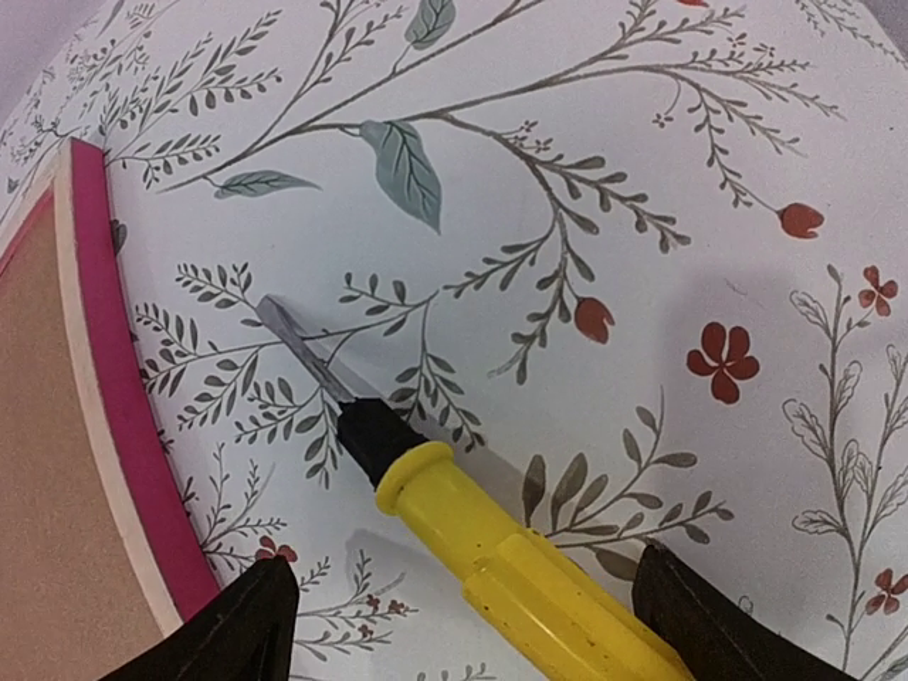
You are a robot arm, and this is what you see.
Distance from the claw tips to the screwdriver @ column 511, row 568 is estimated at 2 centimetres.
